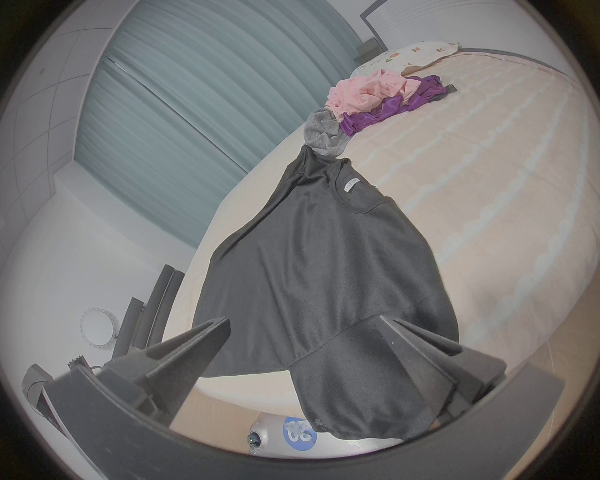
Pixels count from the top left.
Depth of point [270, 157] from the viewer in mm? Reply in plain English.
Point [270, 157] sits 1023 millimetres from the camera.

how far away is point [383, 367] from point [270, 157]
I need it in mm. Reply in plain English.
A string stretched from point [270, 157] to point [383, 367] would measure 1167 millimetres.

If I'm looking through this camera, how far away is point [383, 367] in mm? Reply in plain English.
Point [383, 367] is at a depth of 106 millimetres.

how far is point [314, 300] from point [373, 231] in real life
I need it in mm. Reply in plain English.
The distance separating point [373, 231] and point [314, 300] is roughly 114 millimetres.

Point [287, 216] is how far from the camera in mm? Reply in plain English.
Point [287, 216] sits 360 millimetres from the camera.

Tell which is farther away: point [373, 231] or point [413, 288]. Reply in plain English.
Between point [373, 231] and point [413, 288], the object deeper in the scene is point [373, 231].

